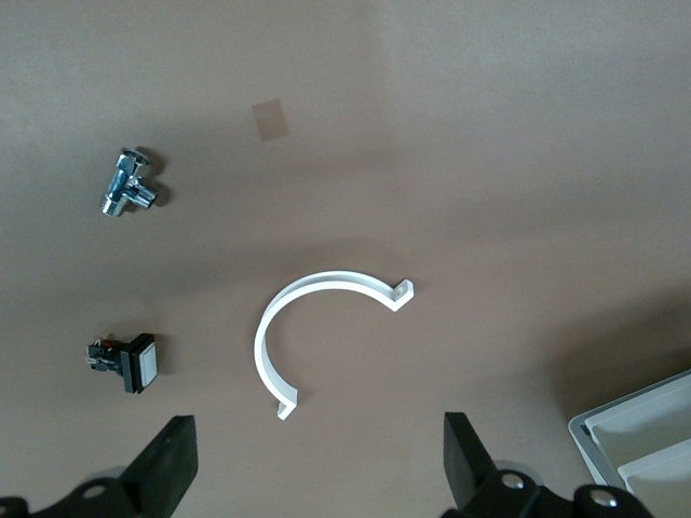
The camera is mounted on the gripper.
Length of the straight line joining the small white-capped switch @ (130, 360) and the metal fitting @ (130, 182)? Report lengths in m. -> 0.169 m
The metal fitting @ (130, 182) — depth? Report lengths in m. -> 0.343 m
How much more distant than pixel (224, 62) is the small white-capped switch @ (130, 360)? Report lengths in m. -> 0.070 m
